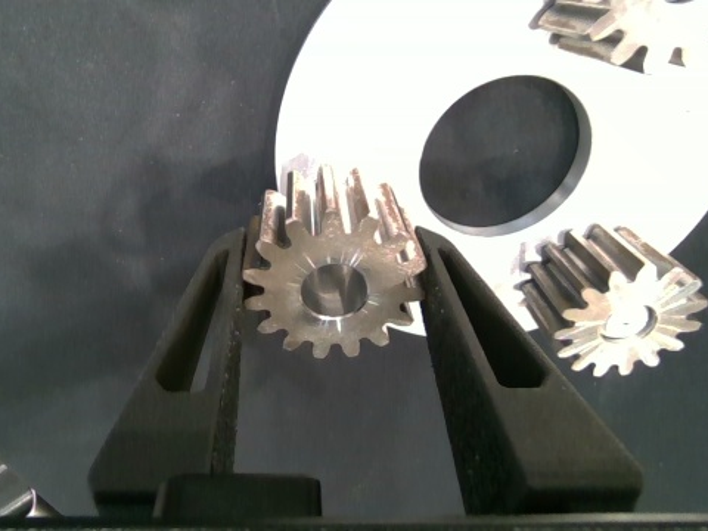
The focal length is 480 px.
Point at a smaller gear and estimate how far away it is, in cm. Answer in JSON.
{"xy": [332, 283], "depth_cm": 11.4}
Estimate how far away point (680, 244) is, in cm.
16.7
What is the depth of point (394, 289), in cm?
10.8
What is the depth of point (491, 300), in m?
0.094
